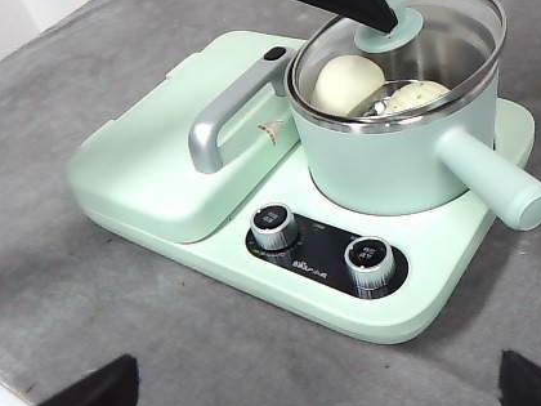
Does the end effector need a leftward or rightward shift to align with the small steamer at (392,164)?
Right for the small steamer at (392,164).
Along the direction of approach, how far does the small steamer at (392,164) lie ahead of the tips?
11.3 inches along the approach axis.
